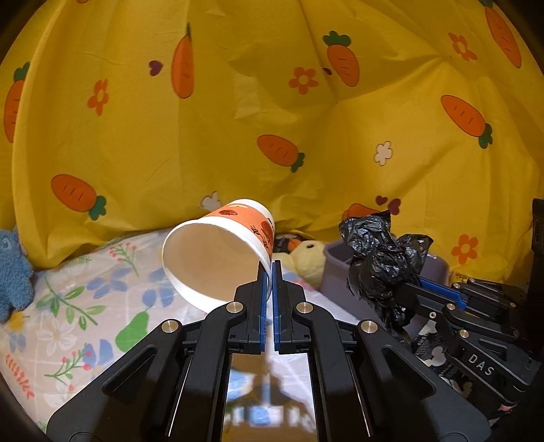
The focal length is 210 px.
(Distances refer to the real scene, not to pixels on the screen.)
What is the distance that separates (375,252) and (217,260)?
11.8 centimetres

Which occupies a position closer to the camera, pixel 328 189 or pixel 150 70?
pixel 150 70

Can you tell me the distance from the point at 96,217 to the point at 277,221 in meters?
0.526

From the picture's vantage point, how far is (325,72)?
48.3 cm

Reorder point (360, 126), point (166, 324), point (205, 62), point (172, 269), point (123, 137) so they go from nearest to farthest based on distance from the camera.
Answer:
point (166, 324) → point (172, 269) → point (123, 137) → point (205, 62) → point (360, 126)

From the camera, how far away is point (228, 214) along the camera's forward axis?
0.132 m

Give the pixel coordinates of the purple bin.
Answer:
(335,253)

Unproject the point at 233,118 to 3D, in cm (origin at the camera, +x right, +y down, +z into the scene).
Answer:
(-9.2, -25.3, 48.6)

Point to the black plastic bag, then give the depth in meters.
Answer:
(381,262), 0.123 meters

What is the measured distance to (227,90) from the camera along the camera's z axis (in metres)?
0.445

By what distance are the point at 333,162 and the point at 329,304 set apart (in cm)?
45.4

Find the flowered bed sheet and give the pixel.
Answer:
(85, 306)

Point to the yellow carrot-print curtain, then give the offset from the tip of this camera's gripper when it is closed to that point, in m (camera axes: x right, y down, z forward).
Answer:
[238, 119], offset (-0.080, -0.287, 0.362)

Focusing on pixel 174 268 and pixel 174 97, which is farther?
pixel 174 97

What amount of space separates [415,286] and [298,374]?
0.634ft

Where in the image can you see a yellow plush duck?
(308, 257)

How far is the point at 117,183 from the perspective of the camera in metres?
0.364

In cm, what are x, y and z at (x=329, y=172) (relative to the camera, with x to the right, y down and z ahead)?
(19.7, -14.3, 64.2)

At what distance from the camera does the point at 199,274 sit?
14.5 centimetres

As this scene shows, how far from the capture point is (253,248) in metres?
0.110

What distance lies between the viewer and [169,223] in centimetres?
45.8

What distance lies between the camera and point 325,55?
41.2cm

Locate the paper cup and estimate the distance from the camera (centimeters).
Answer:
(218, 252), 15.8 centimeters
